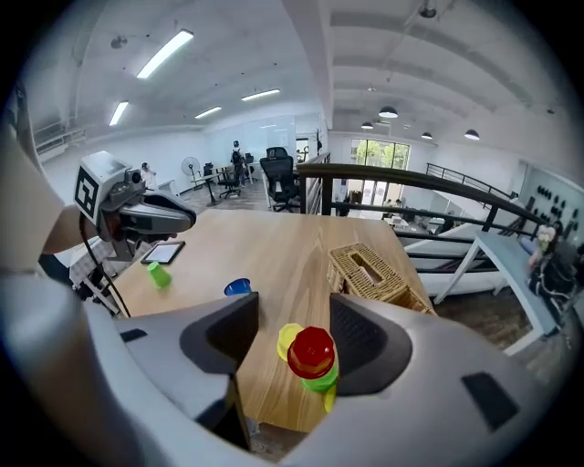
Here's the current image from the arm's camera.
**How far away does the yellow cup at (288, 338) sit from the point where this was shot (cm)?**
around 20.4 cm

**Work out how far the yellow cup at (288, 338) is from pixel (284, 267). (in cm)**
around 26.0 cm

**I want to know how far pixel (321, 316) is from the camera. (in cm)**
around 30.7 cm

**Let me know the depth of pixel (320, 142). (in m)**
around 4.228 m

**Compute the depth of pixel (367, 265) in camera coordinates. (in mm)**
around 320 mm

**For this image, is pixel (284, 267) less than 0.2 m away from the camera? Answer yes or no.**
no

